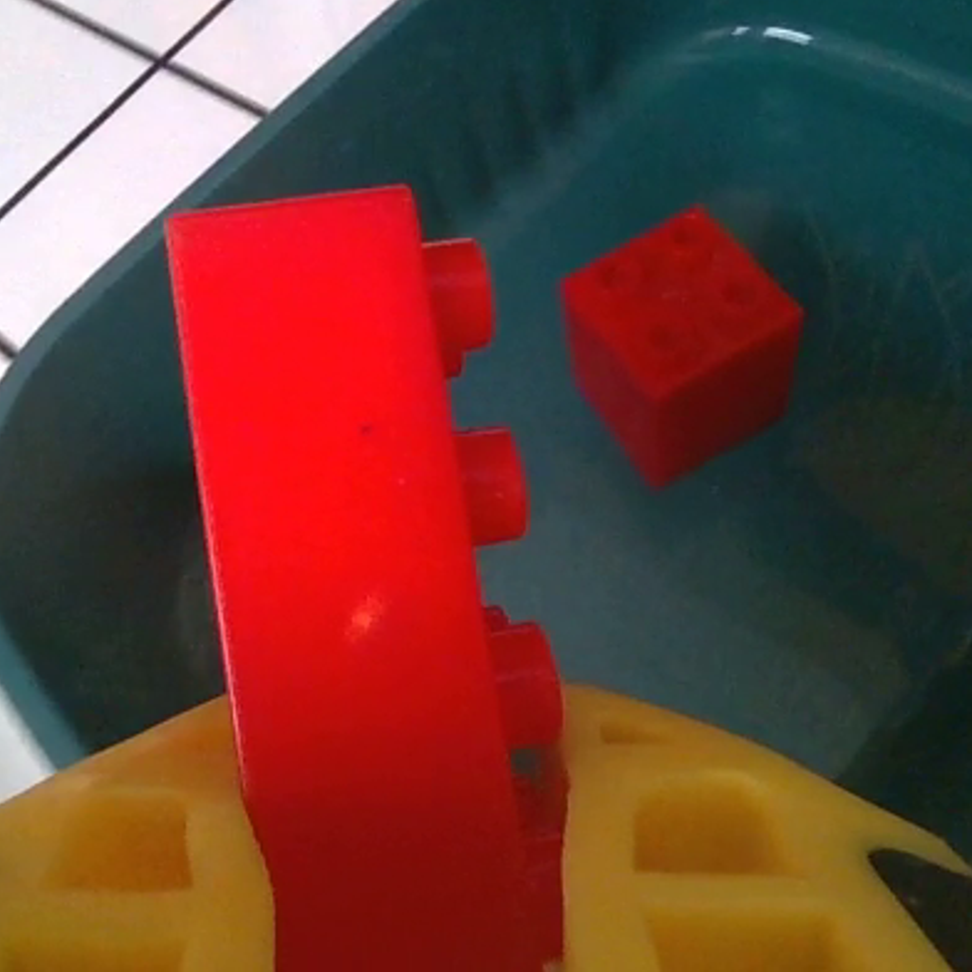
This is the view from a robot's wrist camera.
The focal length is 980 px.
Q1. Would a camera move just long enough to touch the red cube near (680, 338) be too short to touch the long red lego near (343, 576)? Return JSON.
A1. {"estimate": "no"}

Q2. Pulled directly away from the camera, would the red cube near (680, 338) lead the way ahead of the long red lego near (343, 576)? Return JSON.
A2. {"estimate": "yes"}

